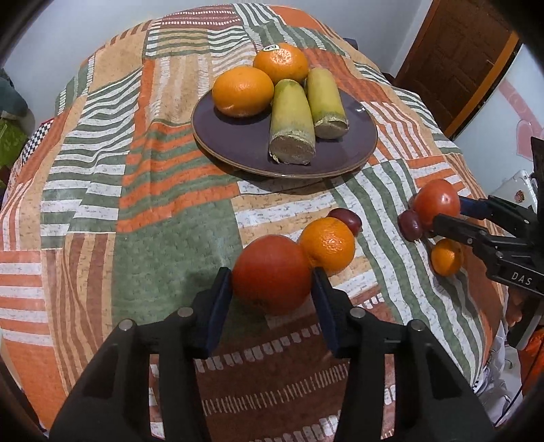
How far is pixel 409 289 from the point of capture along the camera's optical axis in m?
0.134

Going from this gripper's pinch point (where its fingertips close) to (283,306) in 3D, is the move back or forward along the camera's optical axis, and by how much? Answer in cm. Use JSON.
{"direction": "back", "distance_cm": 2.7}

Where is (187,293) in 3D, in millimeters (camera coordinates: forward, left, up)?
(126, 57, -50)

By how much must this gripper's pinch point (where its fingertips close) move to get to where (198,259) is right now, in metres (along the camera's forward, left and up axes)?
(0.006, 0.052, 0.007)

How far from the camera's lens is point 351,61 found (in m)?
0.328

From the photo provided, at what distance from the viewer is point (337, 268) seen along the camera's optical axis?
12.0 centimetres

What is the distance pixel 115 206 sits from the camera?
15.1 centimetres

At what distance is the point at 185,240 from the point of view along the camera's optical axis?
14.1cm

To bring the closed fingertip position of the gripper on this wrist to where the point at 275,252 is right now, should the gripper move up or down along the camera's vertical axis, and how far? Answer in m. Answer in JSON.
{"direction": "up", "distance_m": 0.018}

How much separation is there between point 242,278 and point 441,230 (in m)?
0.158

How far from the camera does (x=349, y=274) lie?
0.452ft

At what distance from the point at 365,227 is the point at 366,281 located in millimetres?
44

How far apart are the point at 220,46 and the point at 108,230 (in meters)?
0.353

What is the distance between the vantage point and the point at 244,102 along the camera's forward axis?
17.6 centimetres

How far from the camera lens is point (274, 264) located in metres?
0.102

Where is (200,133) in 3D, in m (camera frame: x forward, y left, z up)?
(0.169, 0.065, 0.077)

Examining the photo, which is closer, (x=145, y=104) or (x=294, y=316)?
(x=294, y=316)

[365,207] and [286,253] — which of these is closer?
[286,253]

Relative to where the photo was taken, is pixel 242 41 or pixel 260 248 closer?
pixel 260 248

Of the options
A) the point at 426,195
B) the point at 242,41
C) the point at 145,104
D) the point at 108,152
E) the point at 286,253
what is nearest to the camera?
the point at 286,253

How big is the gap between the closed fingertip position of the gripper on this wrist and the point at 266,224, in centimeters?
3.8

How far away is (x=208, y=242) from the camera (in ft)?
0.460

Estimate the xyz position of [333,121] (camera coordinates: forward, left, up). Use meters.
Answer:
(0.167, -0.054, 0.088)

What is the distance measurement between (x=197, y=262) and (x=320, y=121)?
0.156 meters

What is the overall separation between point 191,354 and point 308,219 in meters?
0.124

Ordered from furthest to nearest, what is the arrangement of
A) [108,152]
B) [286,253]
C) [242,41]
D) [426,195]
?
1. [242,41]
2. [108,152]
3. [426,195]
4. [286,253]
